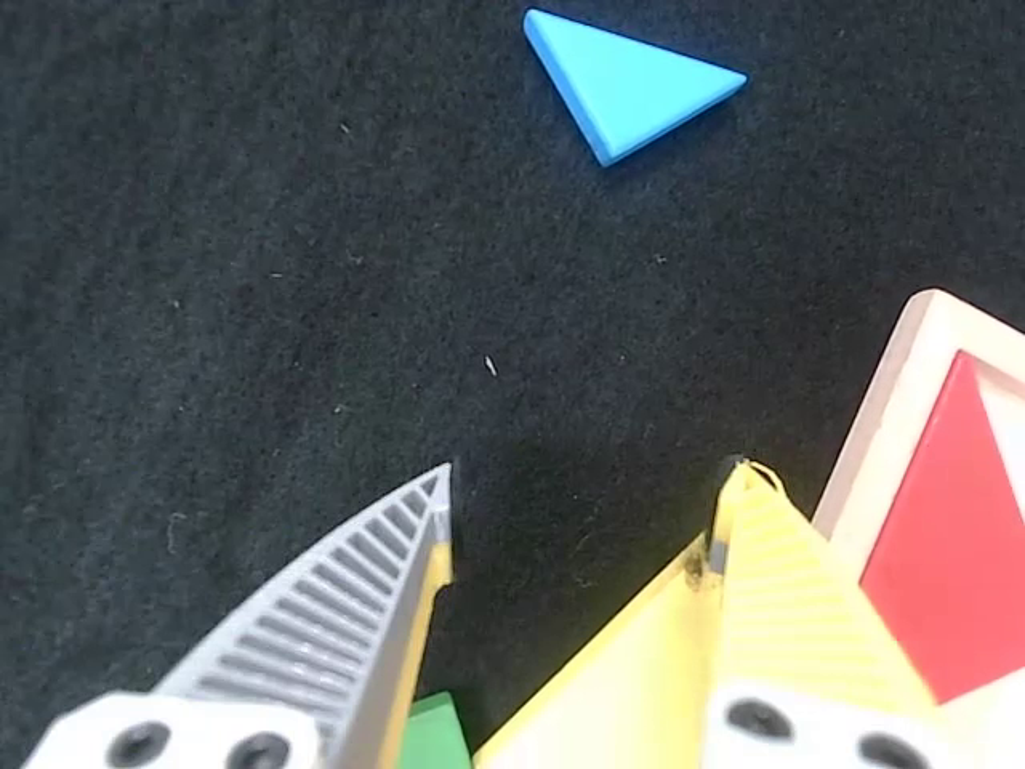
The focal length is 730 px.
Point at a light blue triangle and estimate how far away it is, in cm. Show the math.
Location: (633, 95)
Opposite edges: (599, 163), (637, 41)
Size in the image = √((637 - 599)² + (163 - 41)²) = 128 px
True size ≈ 2.5 cm
Distance from the camera = focal length × true size / size in the image = 730 × 2.5 / 128 = 14.3 cm
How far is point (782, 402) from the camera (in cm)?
15.6
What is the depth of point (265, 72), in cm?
14.6
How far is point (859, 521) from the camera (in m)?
0.148
